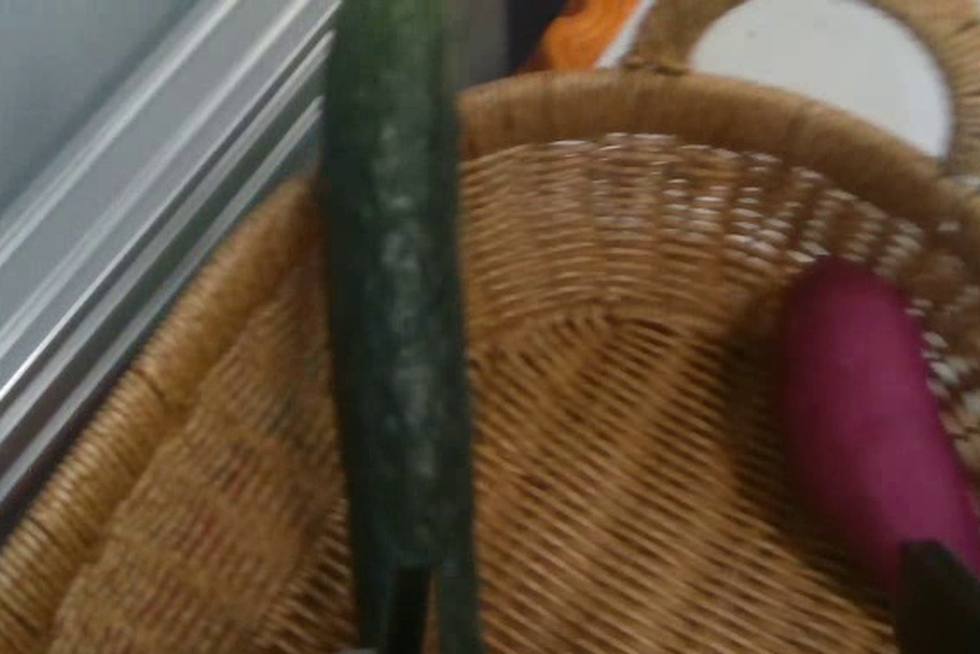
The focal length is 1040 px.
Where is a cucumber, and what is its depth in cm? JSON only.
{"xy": [391, 327], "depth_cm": 25.7}
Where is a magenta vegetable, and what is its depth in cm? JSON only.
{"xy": [872, 432], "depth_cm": 29.2}
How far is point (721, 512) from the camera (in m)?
0.322
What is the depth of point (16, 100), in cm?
41.4
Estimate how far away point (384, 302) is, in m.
0.258
